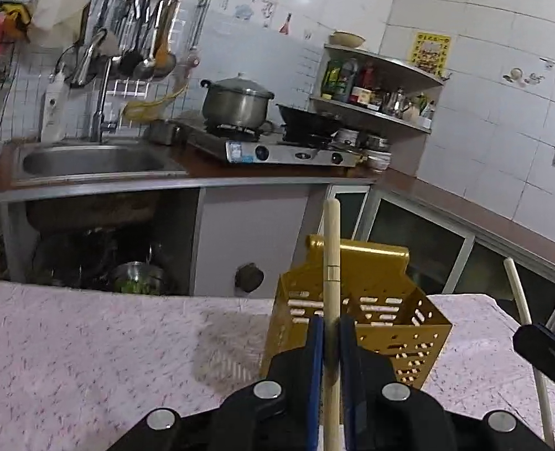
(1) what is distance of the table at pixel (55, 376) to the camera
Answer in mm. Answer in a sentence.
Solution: From the lens, the table at pixel (55, 376) is about 263 millimetres away.
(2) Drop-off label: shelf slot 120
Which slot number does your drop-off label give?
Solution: Slot 120
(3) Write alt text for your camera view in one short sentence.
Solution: A black gripper with a pale wooden stick in front of a gold slotted container, with a stove and sink behind.
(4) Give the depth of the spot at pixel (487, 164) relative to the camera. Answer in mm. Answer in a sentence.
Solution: The camera sees the spot at pixel (487, 164) at a depth of 1634 millimetres.
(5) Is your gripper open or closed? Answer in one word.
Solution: Closed
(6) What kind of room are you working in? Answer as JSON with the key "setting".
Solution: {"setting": "kitchen"}
